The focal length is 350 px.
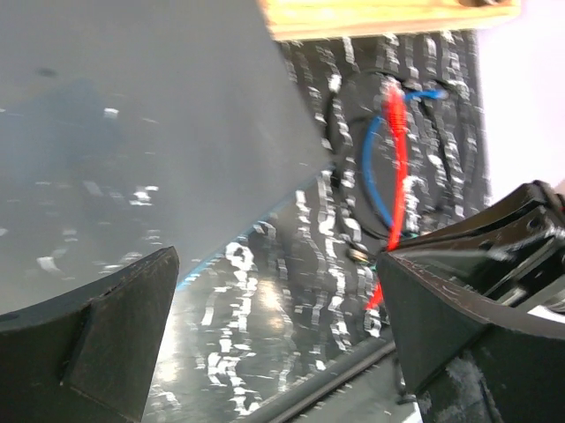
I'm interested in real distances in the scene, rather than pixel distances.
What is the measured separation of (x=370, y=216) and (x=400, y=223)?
67mm

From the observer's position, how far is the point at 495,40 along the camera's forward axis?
667 millimetres

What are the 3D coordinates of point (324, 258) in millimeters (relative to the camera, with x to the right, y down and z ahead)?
(52, 56, 443)

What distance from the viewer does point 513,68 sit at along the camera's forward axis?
0.65 m

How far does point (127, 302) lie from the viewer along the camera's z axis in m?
0.10

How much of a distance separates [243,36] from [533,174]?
630mm

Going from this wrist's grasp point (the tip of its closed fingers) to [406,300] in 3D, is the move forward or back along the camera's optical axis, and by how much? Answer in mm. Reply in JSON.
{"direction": "back", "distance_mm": 31}

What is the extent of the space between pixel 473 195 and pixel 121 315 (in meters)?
0.69

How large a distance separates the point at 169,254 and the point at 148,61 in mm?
209

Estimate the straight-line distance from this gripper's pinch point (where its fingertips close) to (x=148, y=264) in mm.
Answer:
55

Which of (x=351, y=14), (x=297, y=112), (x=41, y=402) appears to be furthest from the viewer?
(x=351, y=14)

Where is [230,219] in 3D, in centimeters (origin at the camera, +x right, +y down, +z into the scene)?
(-4.9, 0.5, 32.1)

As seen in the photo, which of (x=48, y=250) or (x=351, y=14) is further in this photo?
(x=351, y=14)

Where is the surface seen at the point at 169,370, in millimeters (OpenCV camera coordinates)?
(-111, 152, 334)

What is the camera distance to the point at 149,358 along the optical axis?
0.380ft

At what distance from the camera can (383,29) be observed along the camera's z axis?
47.6cm

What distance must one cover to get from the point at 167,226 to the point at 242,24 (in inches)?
7.97

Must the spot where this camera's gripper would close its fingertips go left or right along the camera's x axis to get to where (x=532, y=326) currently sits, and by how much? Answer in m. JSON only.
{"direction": "right", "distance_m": 0.053}

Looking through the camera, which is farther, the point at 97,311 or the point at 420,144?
the point at 420,144

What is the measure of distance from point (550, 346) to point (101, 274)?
0.28 m

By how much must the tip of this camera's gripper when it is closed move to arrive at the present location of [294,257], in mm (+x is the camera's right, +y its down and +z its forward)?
(15, 33, 267)

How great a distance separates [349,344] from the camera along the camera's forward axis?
472 millimetres

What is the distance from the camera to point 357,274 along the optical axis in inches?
18.82

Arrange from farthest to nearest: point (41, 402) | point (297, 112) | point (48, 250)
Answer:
1. point (297, 112)
2. point (48, 250)
3. point (41, 402)

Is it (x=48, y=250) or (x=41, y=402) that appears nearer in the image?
(x=41, y=402)

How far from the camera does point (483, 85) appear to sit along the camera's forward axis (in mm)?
664

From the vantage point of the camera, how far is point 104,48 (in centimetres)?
26.0
